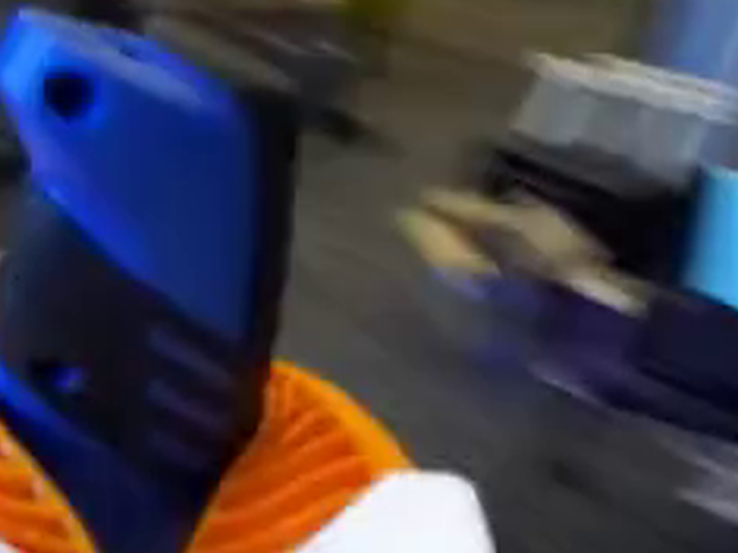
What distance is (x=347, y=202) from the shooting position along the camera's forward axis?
509.8 centimetres

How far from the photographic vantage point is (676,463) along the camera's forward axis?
3.157 m

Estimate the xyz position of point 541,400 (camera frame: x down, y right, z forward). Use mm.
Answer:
(349, 468, 3391)

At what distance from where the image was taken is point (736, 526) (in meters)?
2.902

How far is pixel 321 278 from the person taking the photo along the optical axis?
13.514 ft

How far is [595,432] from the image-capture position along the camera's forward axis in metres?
3.267

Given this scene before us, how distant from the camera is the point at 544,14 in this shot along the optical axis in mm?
5874

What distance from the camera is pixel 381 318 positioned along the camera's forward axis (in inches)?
150.59

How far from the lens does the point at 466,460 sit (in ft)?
9.774

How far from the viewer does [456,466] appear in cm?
293.4

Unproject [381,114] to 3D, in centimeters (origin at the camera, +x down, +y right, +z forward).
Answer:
(-80.6, 4.9, 585.4)

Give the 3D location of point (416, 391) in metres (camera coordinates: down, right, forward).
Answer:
(0.323, 0.123, 3.326)
